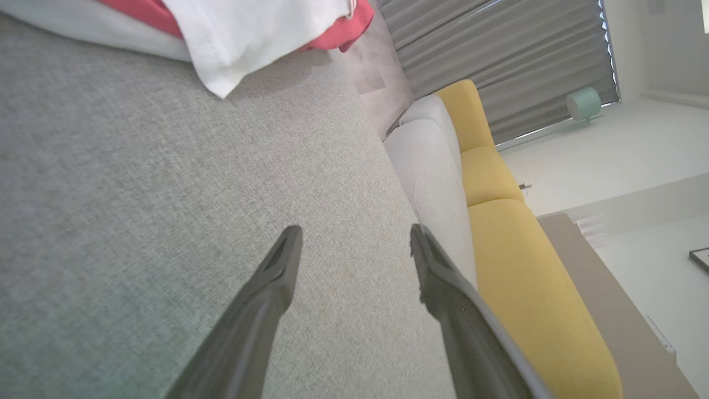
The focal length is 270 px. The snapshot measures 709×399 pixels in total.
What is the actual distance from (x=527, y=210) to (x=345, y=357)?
1.591 meters

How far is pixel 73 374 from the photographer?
0.077 meters

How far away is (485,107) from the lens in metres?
3.260

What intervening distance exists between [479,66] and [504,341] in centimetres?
375.5

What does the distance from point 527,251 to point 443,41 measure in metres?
2.913

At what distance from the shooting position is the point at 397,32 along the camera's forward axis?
3.164 meters

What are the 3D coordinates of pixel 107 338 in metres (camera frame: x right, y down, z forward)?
(-0.083, 0.042, 0.086)

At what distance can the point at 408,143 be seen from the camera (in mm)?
1042

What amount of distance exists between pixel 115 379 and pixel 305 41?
17.3 centimetres

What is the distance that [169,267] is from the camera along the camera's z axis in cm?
10.6

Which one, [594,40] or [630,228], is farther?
[594,40]

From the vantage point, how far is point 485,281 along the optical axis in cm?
107.0

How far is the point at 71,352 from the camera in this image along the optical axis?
0.078 meters

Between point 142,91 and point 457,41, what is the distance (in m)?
3.710

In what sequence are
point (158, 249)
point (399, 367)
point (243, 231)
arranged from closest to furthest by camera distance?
1. point (158, 249)
2. point (243, 231)
3. point (399, 367)

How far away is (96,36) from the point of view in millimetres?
97

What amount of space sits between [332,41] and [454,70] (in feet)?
11.741

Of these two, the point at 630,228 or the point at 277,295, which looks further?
the point at 630,228

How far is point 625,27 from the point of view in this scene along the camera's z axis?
2512 millimetres

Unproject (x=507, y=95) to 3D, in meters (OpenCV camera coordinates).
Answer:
(1.789, -1.372, 3.142)

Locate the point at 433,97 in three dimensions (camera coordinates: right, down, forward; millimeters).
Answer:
(688, -1003, 2367)

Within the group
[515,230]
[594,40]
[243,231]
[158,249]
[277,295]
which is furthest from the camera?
[594,40]
